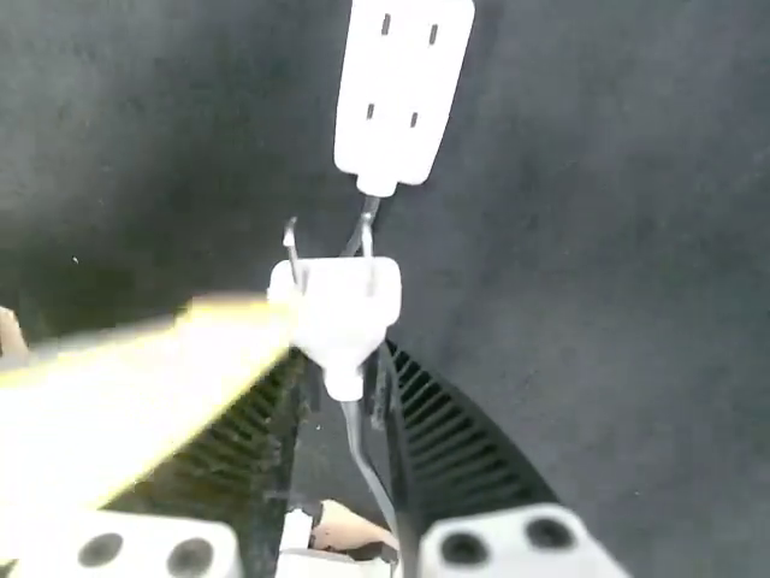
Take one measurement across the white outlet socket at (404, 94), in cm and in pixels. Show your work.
Physical size ≈ 3.1 cm
Edges: (341, 85), (451, 102)
Size in the image = √((451 − 341)² + (102 − 85)²) = 111 px
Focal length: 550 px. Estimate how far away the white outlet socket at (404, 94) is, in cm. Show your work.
Depth = focal length × physical size / size in the image = 550 × 3.1 / 111 = 15.4 cm
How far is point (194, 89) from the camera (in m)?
0.167
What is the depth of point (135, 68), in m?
0.164
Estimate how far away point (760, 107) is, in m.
0.161
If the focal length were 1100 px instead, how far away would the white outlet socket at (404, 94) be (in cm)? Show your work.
Depth = focal length × physical size / size in the image = 1100 × 3.1 / 111 = 30.7 cm
